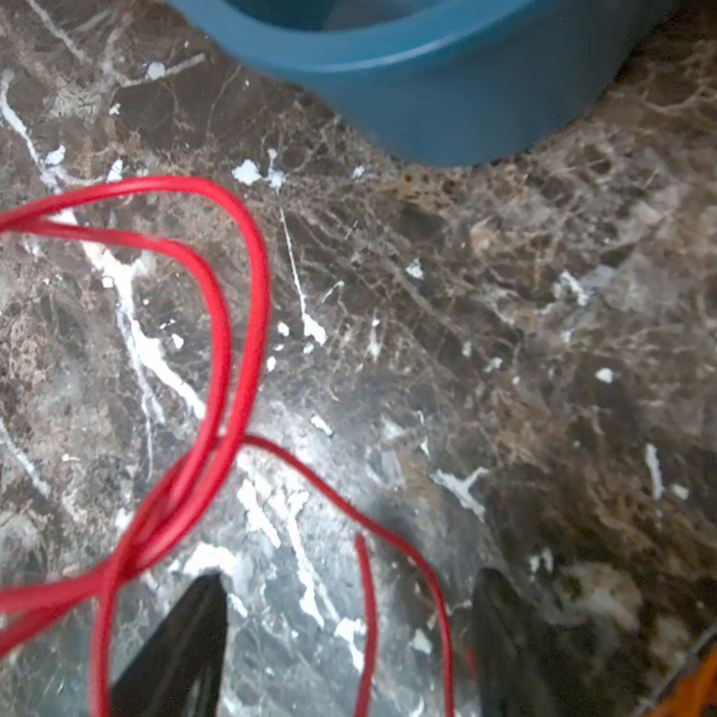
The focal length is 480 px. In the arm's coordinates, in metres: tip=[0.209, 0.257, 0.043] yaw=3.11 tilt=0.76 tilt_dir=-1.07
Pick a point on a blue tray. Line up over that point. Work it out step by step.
Blue tray: pixel (456, 16)
Spot straight below the gripper: (396, 555)
Offset right in the image ≈ 0.033 m
Offset up in the image ≈ 0.080 m
Image right, in the arm's axes = (cos(yaw), sin(yaw)) = (cos(3.11), sin(3.11)) = (-1.000, 0.032)
Image up, in the arm's axes = (-sin(yaw), cos(yaw)) = (-0.032, -1.000)
Move = offset right · image right + offset up · image up = 0.033 · (-1.000, 0.032) + 0.080 · (-0.032, -1.000) = (-0.036, -0.079) m
Target = tip + move = (0.209, 0.257) + (-0.036, -0.079) = (0.173, 0.178) m
Length of the move = √((-0.036)² + (-0.079)²) = 0.087 m
Lined up before the move (within 0.02 m)? 0.087 ≥ 0.02, so no
